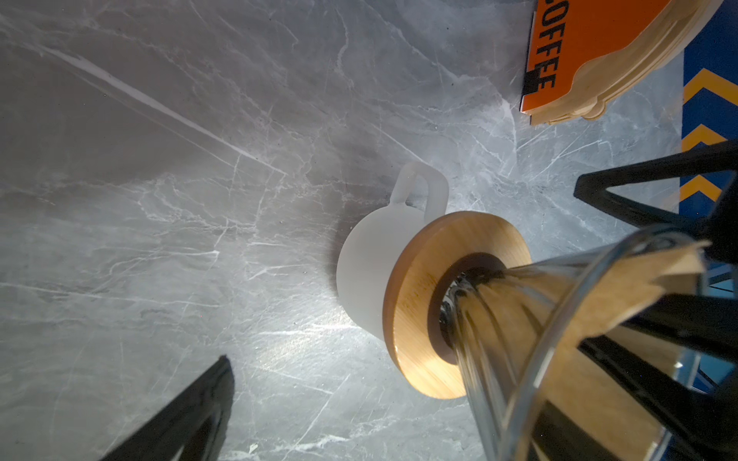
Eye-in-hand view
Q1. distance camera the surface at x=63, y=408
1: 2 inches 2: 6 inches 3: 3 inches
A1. 2

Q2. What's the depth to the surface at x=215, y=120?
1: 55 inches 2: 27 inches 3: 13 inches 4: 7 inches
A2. 4

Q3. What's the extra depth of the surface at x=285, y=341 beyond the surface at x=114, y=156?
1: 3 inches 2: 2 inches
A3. 2

